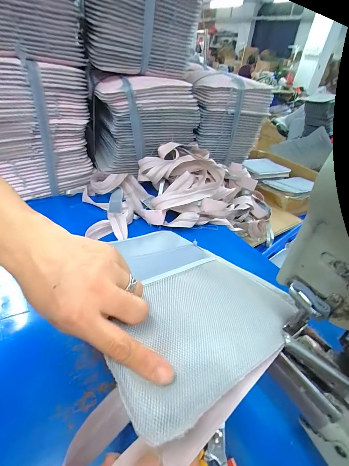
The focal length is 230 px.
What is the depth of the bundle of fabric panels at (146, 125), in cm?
74.2
